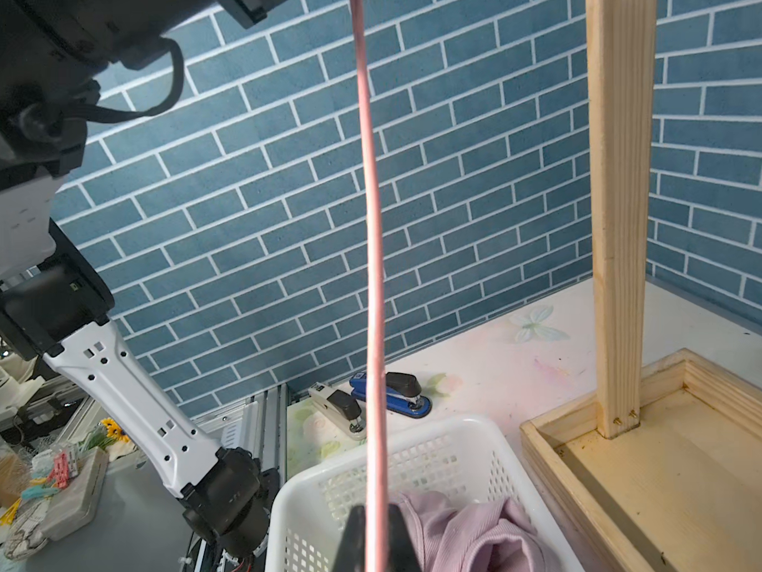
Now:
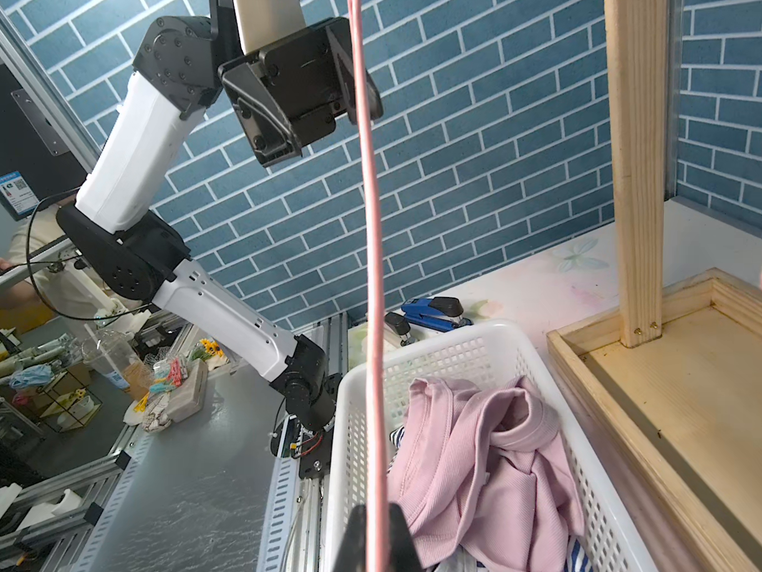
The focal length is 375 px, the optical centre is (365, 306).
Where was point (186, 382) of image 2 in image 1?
[74, 482]
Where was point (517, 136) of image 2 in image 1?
[470, 199]
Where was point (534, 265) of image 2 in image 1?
[491, 333]
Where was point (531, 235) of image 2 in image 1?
[484, 299]
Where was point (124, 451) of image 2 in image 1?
out of view
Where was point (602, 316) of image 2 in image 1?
[578, 404]
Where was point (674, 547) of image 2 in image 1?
out of view
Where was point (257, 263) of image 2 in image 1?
[178, 329]
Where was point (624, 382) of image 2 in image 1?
[610, 484]
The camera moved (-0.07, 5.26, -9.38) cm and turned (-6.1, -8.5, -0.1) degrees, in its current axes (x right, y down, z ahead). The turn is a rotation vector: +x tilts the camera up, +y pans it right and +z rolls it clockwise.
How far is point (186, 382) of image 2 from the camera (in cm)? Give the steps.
In image 1: (74, 482)
Lens distortion: small, but non-square pixels can throw off triangulation
Depth by eye ≈ 86.6 cm
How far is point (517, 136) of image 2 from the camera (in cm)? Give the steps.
In image 1: (470, 199)
Lens distortion: small, but non-square pixels can throw off triangulation
Depth by eye ≈ 73.5 cm
